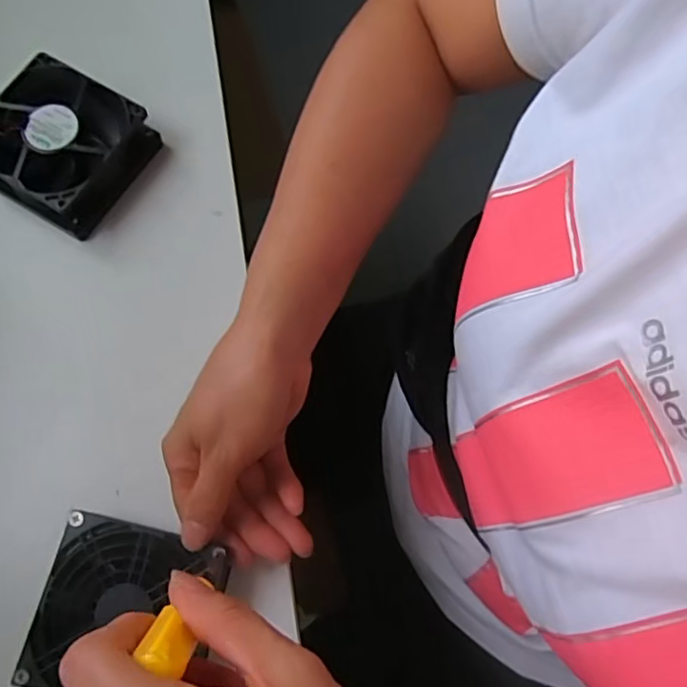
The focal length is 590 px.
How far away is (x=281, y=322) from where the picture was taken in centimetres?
30.0

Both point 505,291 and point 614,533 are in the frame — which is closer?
point 614,533

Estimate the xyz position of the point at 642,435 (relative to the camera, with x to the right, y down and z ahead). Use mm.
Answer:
(117, 37, 234)

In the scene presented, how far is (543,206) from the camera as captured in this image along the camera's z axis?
263mm

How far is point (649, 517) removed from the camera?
0.226m

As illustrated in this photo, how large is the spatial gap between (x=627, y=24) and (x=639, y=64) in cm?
1.6

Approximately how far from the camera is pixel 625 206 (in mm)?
229

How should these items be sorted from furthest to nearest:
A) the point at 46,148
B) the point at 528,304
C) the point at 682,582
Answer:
the point at 46,148 > the point at 528,304 > the point at 682,582

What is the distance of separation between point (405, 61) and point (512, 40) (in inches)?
2.24

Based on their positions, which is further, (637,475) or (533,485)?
(533,485)

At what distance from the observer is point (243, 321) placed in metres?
0.303

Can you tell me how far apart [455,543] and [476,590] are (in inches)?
1.48

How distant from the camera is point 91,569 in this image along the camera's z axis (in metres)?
0.308

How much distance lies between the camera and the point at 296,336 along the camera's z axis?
1.029 ft

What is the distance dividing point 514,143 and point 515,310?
3.14 inches

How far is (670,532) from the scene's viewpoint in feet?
0.718

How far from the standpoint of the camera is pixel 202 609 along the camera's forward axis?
0.200 metres

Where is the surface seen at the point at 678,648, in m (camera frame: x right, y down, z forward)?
(0.123, 0.112, 0.214)

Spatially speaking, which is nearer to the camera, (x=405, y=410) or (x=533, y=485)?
(x=533, y=485)

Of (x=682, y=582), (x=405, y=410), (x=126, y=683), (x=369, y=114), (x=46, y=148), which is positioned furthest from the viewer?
(x=405, y=410)

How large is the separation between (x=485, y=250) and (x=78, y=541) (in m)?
0.262

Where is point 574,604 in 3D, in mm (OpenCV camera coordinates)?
(97, 110, 245)

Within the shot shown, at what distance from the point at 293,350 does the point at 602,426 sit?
0.152 meters
